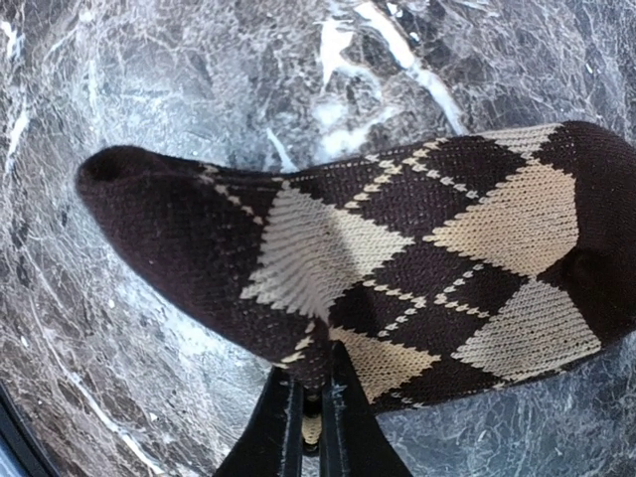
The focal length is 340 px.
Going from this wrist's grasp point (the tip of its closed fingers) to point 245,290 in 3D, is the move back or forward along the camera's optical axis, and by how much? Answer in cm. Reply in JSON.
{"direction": "back", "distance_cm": 2.3}

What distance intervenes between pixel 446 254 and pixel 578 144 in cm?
5.1

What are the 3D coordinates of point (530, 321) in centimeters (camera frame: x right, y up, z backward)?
(6.5, -2.4, -8.4)

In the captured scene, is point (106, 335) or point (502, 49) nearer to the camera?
point (502, 49)

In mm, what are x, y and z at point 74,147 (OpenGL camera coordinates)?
(-81, 32, -96)

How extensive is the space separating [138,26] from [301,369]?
0.11 m

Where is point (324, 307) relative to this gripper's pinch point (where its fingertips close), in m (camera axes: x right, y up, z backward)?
(0.003, 0.013, -0.004)

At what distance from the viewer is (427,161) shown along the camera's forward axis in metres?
0.08

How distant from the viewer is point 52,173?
98mm

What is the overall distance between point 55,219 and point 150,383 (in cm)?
6.9

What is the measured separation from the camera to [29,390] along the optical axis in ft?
0.38

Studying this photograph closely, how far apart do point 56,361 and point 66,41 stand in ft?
0.42

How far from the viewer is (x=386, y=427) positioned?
0.10 meters

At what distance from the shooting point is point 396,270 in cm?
8.5

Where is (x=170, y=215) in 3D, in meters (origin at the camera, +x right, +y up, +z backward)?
(-0.022, 0.004, -0.051)

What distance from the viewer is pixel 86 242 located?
101 mm

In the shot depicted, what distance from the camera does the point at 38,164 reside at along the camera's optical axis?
98 mm

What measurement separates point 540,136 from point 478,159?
2.0cm

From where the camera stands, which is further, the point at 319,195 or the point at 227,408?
the point at 227,408

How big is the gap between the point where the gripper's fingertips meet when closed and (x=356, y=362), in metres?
0.02

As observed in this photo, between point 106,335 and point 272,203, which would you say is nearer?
point 272,203

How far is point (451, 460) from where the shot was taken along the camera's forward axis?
0.10 meters

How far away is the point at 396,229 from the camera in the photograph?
83 mm

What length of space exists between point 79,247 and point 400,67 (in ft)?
0.39

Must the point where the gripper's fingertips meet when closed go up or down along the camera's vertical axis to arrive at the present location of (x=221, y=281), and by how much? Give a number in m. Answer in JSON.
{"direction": "up", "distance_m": 0.023}
